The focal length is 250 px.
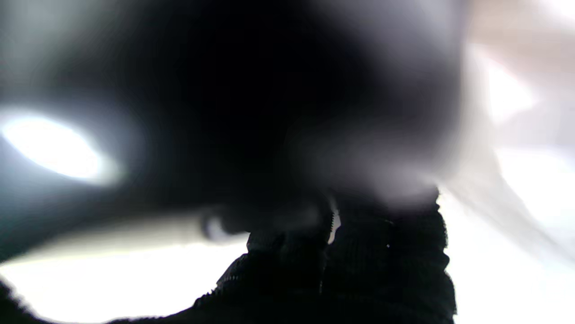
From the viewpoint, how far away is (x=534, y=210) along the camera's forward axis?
0.343 feet

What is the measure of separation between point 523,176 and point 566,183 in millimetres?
17

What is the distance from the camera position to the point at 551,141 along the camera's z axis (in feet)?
0.299

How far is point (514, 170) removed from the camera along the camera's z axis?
0.359 feet

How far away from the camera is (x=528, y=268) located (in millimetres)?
114

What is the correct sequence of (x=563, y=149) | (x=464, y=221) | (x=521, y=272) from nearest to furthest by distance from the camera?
(x=563, y=149), (x=521, y=272), (x=464, y=221)

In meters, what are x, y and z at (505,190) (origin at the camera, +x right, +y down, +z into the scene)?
(0.107, 0.012, 0.117)

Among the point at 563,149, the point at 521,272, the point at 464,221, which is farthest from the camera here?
the point at 464,221

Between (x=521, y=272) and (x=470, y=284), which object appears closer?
(x=521, y=272)

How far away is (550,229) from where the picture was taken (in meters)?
0.099

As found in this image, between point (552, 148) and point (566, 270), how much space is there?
5.0 cm

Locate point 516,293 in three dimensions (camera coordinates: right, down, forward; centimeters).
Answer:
(11.9, 6.5, 12.4)

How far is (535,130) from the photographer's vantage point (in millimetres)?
96

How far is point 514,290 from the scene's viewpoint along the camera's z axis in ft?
0.411

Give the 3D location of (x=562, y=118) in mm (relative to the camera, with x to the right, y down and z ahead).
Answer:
(99, -17, 85)

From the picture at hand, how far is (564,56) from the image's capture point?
0.079m

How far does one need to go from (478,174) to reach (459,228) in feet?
0.148

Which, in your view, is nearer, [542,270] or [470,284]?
[542,270]

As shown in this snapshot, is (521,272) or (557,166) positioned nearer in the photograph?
(557,166)

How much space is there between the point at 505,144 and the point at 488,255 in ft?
0.223

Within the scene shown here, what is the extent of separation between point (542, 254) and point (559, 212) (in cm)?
2.4

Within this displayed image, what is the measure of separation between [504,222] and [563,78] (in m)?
0.073

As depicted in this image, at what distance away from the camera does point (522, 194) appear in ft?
0.356
